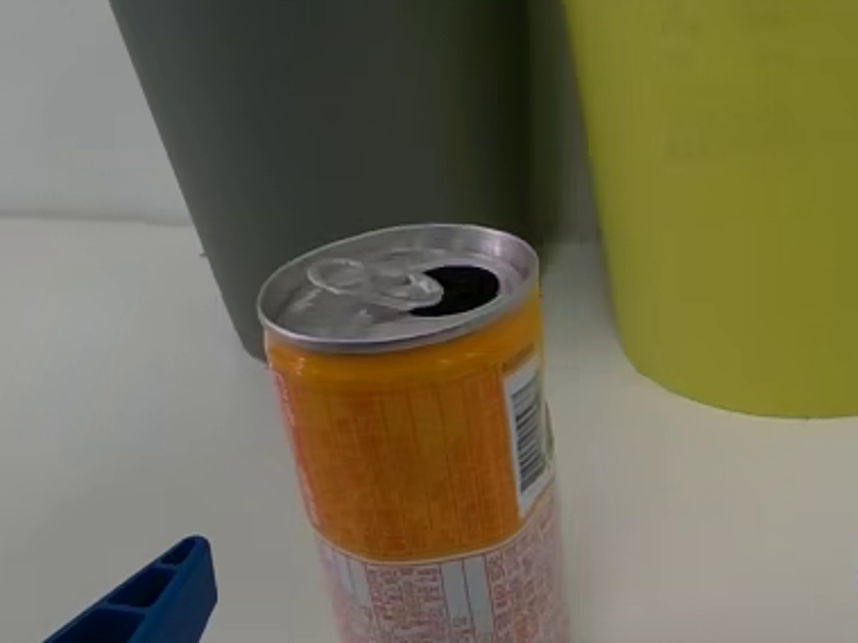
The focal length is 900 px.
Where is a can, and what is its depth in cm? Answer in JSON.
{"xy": [413, 401], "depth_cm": 14.6}
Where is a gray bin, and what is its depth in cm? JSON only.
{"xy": [295, 30], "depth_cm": 33.0}
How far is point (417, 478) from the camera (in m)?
0.153
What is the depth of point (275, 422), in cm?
37.7
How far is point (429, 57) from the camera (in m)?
0.351
